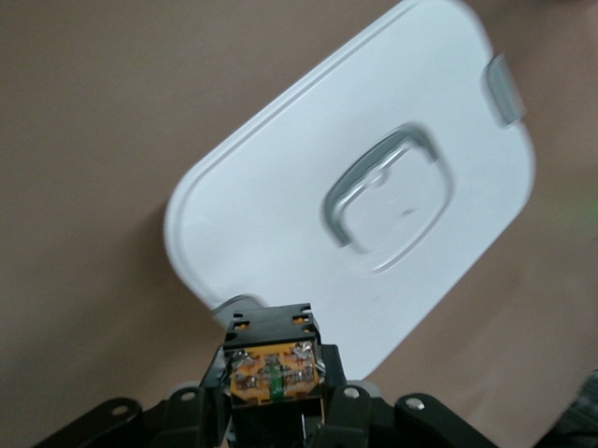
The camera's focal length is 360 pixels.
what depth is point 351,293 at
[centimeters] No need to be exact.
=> 31 cm
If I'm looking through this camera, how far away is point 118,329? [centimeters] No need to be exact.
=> 39 cm
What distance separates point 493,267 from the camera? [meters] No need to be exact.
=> 0.60 m
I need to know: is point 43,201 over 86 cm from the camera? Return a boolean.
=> false
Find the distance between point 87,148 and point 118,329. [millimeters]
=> 192 mm
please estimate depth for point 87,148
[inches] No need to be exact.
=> 14 in
